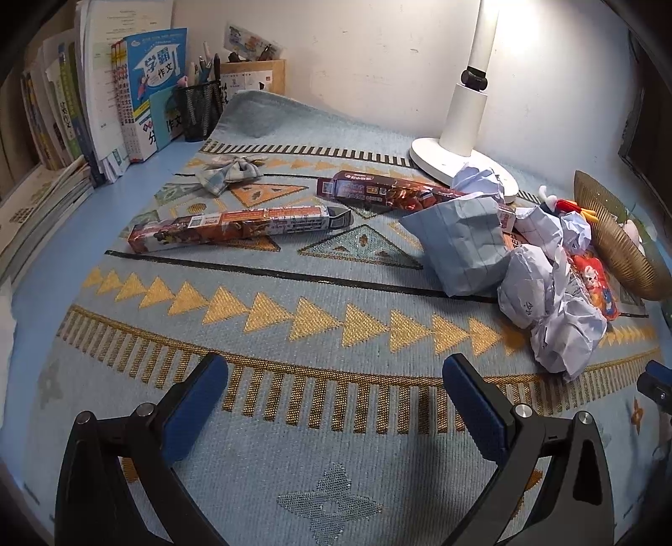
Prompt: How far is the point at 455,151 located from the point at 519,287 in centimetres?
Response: About 25.2 cm

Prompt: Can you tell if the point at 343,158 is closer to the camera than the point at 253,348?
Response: Nope

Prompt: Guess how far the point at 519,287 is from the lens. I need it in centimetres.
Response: About 12.9 cm

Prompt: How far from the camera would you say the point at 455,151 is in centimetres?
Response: About 29.6 cm

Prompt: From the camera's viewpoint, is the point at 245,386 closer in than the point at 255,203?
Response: Yep

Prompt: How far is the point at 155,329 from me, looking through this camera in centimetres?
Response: About 12.8 cm

